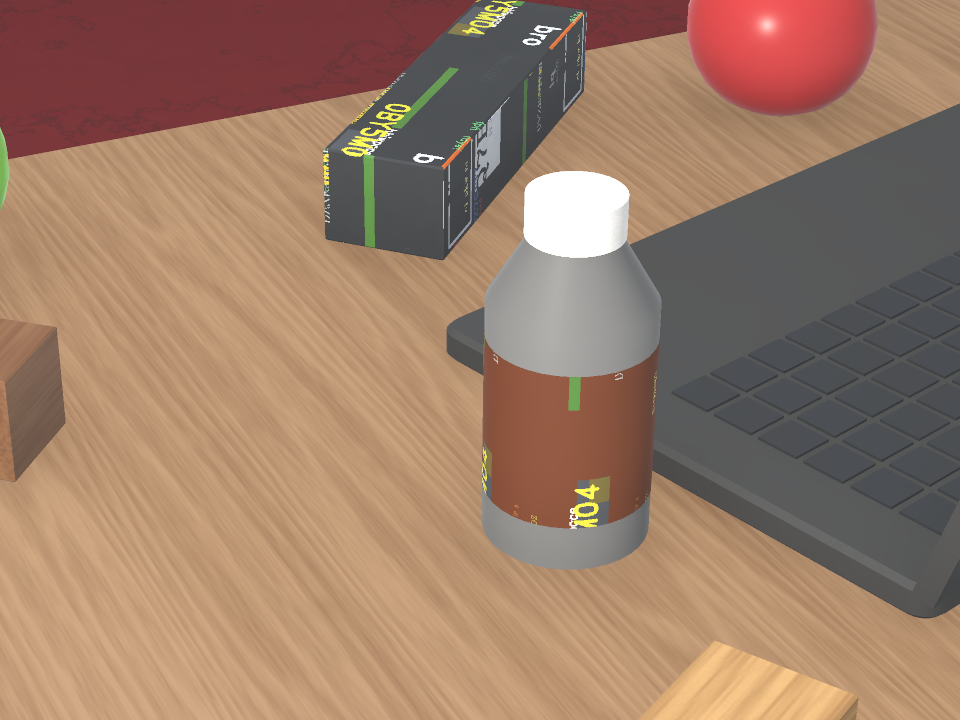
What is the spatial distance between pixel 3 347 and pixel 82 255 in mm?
141

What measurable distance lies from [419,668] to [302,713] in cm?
3.8

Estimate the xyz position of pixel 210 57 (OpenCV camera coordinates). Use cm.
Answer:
(-38.4, -43.1, 321.8)

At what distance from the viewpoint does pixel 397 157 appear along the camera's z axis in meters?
0.842

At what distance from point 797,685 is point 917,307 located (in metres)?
0.282

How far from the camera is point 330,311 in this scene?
0.819 meters

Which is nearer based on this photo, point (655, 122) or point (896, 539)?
point (896, 539)

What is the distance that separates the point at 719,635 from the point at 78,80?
2.608 meters

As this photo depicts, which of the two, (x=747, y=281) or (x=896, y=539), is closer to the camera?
(x=896, y=539)

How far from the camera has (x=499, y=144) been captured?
893 millimetres

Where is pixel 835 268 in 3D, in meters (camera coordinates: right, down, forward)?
(0.130, -0.033, 0.827)

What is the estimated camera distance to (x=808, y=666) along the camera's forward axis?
25.22 inches

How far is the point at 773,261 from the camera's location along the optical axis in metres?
0.831

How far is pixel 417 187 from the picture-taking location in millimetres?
842

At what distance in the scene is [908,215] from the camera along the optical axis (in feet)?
2.839

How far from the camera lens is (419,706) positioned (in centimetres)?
62.3

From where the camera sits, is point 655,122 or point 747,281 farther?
point 655,122
